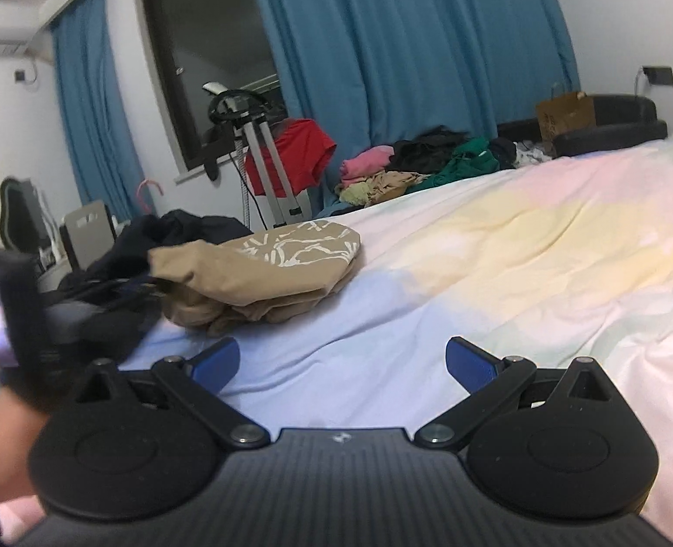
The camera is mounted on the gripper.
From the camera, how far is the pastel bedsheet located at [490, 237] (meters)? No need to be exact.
0.37 meters
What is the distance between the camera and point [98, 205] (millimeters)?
1170 millimeters
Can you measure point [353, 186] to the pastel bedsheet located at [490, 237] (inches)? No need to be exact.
39 inches
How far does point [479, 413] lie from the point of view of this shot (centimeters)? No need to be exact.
6 centimeters
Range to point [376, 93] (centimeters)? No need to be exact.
134 centimeters
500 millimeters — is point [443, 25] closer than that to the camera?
no
